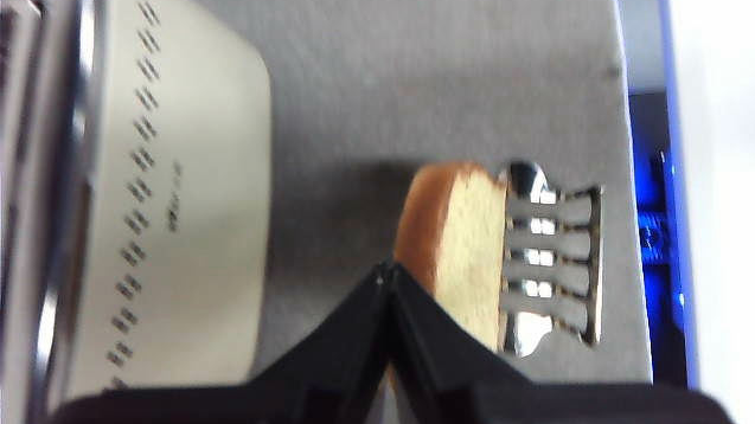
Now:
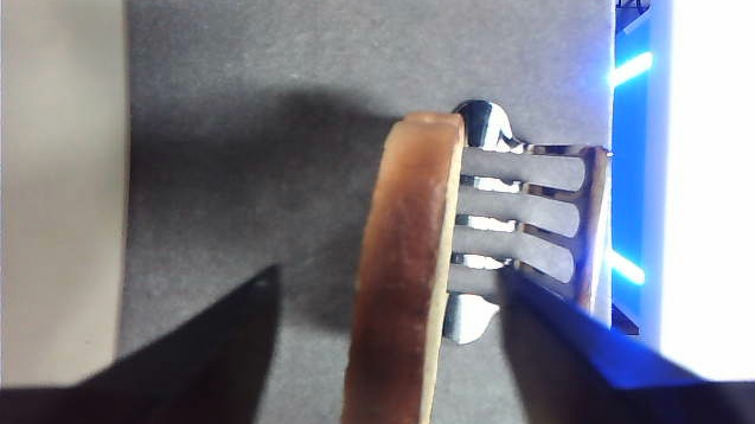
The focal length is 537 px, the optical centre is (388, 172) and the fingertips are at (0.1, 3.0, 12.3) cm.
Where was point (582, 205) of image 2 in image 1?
[592, 232]
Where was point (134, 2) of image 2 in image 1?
[277, 113]
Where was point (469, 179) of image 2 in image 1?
[524, 224]
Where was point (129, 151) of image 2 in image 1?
[270, 213]
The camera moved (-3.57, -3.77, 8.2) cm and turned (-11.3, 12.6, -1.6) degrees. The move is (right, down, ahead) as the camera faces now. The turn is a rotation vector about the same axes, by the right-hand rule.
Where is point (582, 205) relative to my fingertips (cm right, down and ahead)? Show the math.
Match in image 1: (592, 232)
Lens distortion: small
With the camera's turn undone = (592, 232) rotated by (11.3, -12.6, 1.6) degrees = (464, 129)
Shift in x = 464 - 582 = -118 px
Pixels from centre = 464 - 388 = 76 px
Depth = (focal length * move right - pixels from centre * move ahead) / shift = (537 * (-3.57) - 76 * 8.2) / (-118) = (-1917.09 - 623.2) / (-118) = -2540.29 / (-118) = 21.5 cm
Right of the camera = (x - centre x) * depth / focal length = (582 - 388) * 21.5 / 537 = 7.8 cm
Down from the camera = (y - centre y) * depth / focal length = (205 - 172) * 21.5 / 537 = 1.3 cm
Offset = (right, down, depth) - fingertips = (7.8, 1.3, 21.5) - (0.1, 3.0, 12.3) = (7.7, -1.7, 9.2) cm
Between the fingers? no
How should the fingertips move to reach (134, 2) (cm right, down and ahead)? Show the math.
Match in image 1: (277, 113)
Lens distortion: small, but the shift is too small to rely on once the turn is undone
Depth by eye ~ 25.9 cm
Right of the camera ~ -12.1 cm
Down from the camera ~ -8.1 cm
Offset = (right, down, depth) - fingertips = (-12.1, -8.1, 25.9) - (0.1, 3.0, 12.3) = (-12.2, -11.1, 13.6) cm
Between the fingers? no
